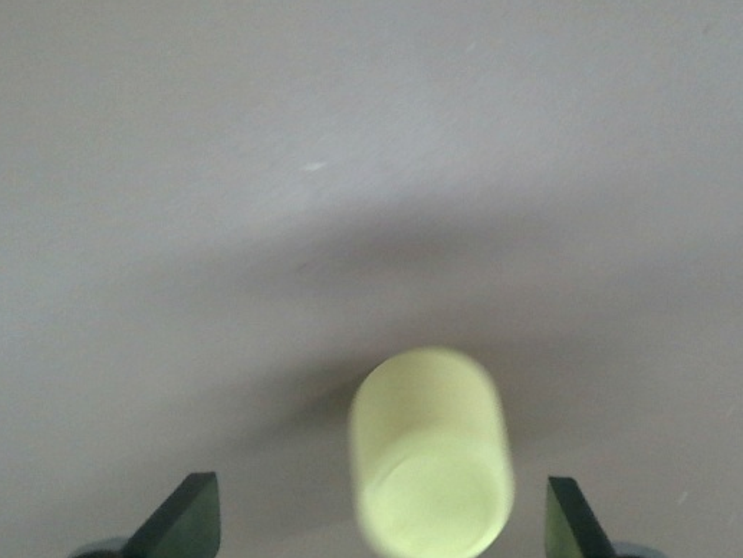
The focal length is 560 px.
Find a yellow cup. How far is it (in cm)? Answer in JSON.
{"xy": [431, 470], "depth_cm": 20.2}
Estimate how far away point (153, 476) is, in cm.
28.6
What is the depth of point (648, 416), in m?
0.30
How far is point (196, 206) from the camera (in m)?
0.27
